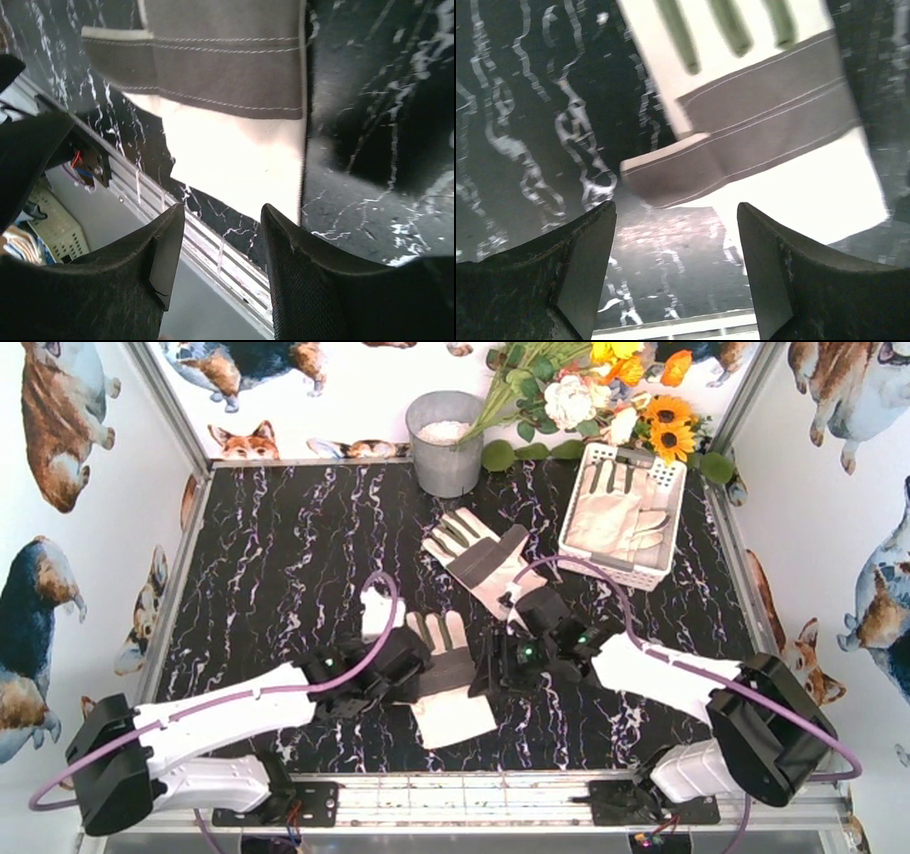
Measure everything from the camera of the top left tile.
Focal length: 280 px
- How far is it, along the gripper's heading, from the fingertips to the glove at x=227, y=78?
- 2.9 inches
